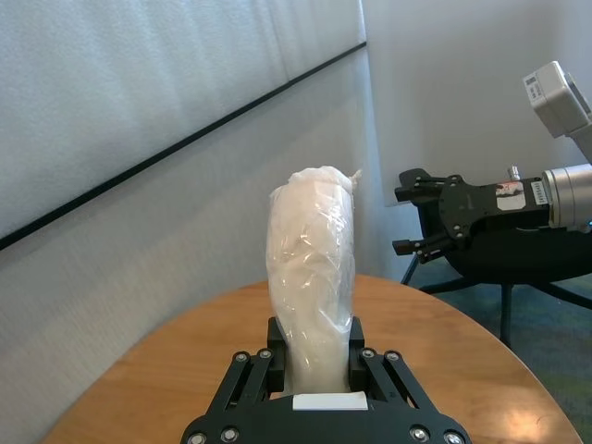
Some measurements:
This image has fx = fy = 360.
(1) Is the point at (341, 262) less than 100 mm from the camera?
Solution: no
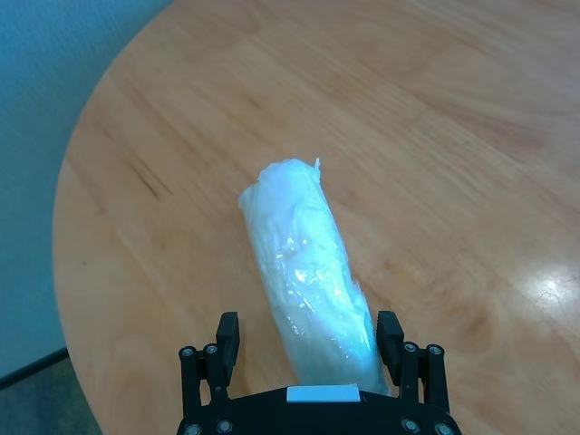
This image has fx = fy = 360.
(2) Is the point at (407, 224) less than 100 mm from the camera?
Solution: no
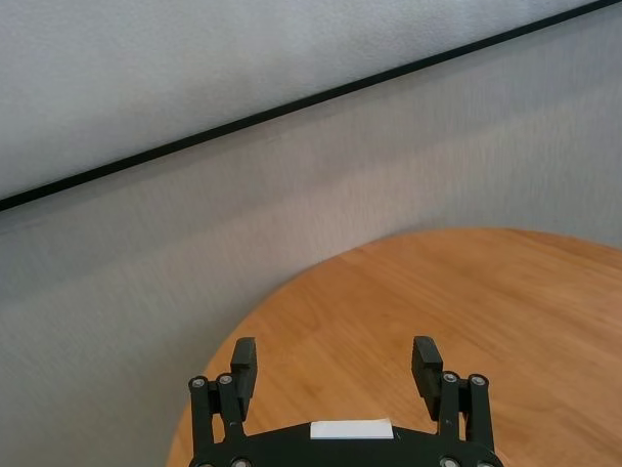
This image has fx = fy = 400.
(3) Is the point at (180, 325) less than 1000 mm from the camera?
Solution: yes
